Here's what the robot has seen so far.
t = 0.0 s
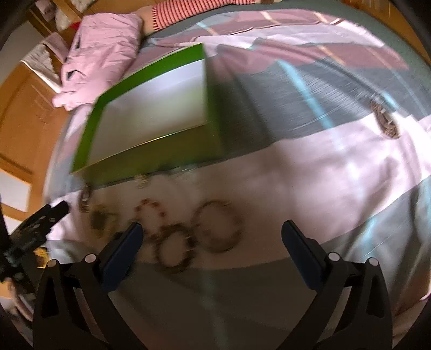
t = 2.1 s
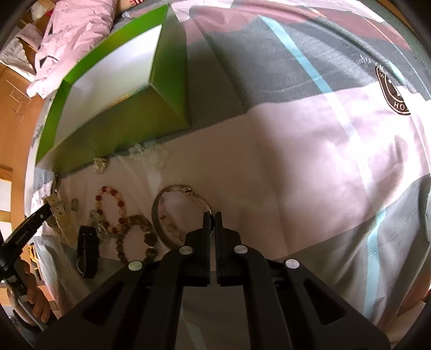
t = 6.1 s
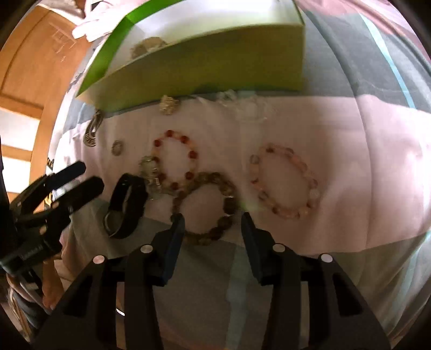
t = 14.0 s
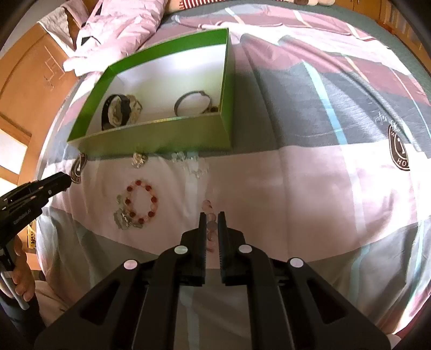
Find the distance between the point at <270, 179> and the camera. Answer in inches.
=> 7.0
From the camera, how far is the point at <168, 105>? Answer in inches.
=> 9.9
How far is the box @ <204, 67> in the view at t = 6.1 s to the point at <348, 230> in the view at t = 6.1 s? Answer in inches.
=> 6.8
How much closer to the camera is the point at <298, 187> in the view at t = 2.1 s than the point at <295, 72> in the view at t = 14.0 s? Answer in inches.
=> 3.5
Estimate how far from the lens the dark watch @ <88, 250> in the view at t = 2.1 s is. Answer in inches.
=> 5.6
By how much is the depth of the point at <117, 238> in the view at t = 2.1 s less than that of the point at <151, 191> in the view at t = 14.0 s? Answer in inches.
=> 1.9
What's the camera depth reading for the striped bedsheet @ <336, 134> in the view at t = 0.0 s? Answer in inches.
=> 6.9
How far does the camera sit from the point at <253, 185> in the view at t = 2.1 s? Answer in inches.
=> 5.3
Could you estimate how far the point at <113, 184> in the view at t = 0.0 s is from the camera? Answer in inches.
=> 10.6
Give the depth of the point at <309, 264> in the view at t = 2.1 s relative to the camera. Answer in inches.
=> 4.3
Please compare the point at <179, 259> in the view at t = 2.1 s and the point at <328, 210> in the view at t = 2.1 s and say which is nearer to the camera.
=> point at <179, 259> in the view at t = 2.1 s
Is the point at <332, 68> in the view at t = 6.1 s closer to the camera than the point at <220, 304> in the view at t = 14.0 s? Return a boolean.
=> True
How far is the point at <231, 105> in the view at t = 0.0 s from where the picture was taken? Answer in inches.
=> 9.6
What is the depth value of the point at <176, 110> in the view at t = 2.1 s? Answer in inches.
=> 5.1
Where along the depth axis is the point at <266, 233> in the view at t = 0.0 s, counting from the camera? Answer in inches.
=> 6.6
